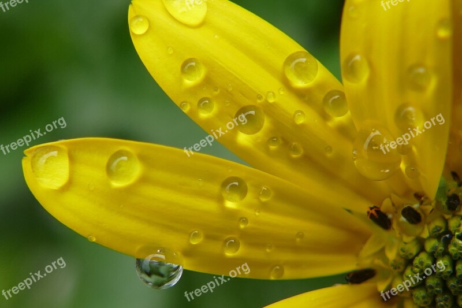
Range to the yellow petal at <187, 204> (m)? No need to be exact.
~0.06 m
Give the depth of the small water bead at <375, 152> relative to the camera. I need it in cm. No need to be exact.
~6 cm
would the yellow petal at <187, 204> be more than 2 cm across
No
